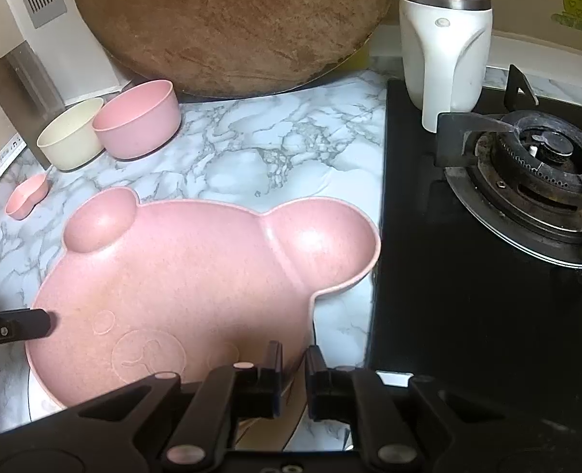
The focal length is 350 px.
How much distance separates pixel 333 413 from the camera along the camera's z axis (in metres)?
0.093

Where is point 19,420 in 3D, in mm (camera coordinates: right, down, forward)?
(-226, 145, 204)

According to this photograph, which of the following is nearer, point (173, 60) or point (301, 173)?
point (301, 173)

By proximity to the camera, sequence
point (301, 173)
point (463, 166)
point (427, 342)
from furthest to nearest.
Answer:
point (301, 173), point (463, 166), point (427, 342)

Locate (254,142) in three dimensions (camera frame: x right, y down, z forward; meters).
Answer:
(-0.039, -0.102, 0.380)

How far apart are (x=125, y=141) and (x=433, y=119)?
1.077 ft

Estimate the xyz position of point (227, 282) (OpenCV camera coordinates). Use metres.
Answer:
(-0.038, 0.026, 0.208)

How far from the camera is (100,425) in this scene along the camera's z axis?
0.058 m

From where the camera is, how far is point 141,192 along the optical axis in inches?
14.14

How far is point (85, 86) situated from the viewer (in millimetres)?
456

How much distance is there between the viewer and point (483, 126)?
24.7 cm

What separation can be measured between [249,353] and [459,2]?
12.78 inches

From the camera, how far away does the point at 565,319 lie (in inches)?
7.31

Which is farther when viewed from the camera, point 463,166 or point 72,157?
point 72,157

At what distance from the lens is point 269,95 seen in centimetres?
44.7

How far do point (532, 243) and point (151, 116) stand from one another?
388 millimetres

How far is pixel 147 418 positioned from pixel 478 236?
252 mm

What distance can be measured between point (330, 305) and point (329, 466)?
0.185 metres

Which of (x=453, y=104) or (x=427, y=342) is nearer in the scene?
(x=427, y=342)

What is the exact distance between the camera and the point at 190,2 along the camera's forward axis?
341mm

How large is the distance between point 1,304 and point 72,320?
0.659 ft

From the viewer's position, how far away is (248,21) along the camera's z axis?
1.188ft

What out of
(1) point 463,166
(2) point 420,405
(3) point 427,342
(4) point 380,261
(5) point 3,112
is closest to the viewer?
(2) point 420,405
